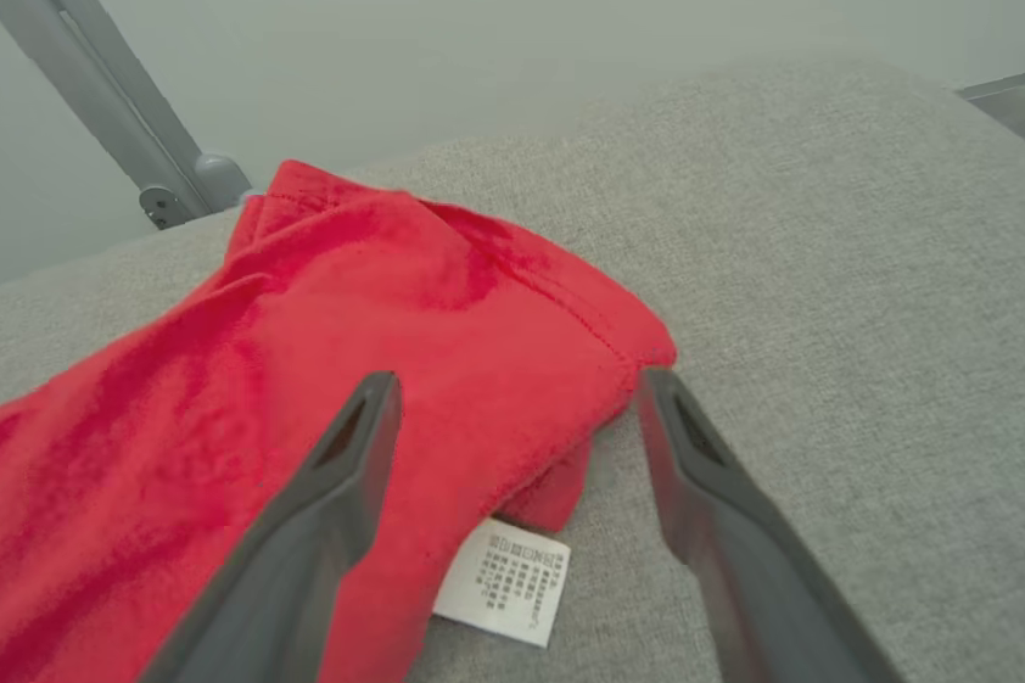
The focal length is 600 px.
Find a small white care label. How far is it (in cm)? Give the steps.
Pixel: (503, 578)
Edges: (488, 632), (520, 529)
Size in pixels = √((520 − 488)² + (632 − 529)²) = 108 px
Real size ≈ 2.7 cm
Depth = focal length × real size ÷ size in pixels = 600 × 2.7 ÷ 108 = 15.0 cm
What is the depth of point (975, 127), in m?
0.262
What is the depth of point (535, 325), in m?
0.192
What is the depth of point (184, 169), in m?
0.588
